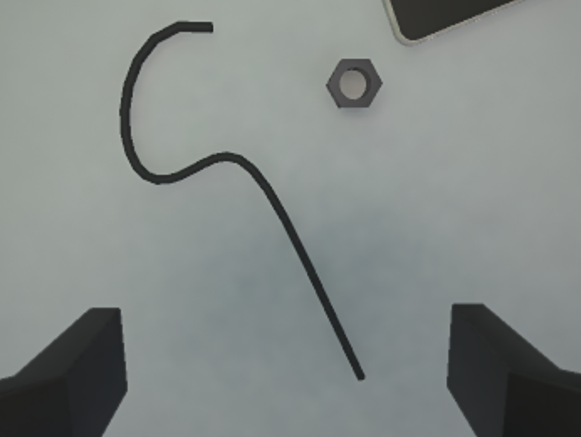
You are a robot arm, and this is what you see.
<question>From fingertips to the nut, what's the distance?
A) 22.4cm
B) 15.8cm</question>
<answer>B</answer>
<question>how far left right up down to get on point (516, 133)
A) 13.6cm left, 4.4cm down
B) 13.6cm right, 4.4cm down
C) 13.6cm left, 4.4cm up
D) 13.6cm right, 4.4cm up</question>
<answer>D</answer>
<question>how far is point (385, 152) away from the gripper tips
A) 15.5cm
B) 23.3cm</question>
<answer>A</answer>
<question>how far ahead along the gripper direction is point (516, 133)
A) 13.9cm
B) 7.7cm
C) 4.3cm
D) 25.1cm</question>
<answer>A</answer>
